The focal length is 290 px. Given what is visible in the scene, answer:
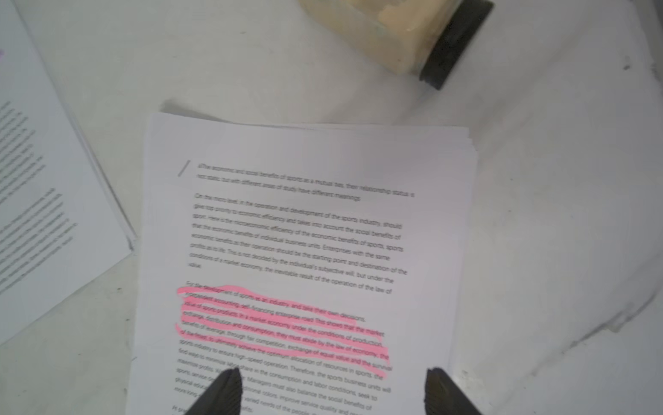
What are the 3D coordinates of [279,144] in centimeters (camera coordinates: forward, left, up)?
(19.1, 3.4, 3.8)

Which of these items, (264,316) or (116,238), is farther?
(116,238)

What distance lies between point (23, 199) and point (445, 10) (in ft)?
1.04

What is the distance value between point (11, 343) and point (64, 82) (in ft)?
0.64

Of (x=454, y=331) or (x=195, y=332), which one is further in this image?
(x=195, y=332)

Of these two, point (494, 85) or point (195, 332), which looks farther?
point (195, 332)

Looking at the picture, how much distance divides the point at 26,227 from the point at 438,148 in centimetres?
31.1

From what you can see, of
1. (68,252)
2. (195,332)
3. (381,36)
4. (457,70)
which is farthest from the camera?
(68,252)

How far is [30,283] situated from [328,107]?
0.26 metres

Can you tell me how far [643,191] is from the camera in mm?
155

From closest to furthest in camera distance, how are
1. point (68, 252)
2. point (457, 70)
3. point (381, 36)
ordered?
1. point (381, 36)
2. point (457, 70)
3. point (68, 252)

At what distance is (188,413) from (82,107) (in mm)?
243

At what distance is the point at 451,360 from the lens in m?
0.17

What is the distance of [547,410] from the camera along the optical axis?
0.518ft

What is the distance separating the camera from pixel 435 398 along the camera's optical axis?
0.275ft

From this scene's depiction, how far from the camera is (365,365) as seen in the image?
0.17 metres

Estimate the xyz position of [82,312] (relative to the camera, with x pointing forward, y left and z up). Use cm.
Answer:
(21.2, 18.8, -7.4)

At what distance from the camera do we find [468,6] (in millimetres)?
136

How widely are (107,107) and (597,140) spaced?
0.32m

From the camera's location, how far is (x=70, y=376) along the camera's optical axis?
0.21 metres

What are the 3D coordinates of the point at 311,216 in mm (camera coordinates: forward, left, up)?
(185, 13, -5)

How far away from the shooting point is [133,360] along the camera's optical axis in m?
0.20

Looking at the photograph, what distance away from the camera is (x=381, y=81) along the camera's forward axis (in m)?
0.18
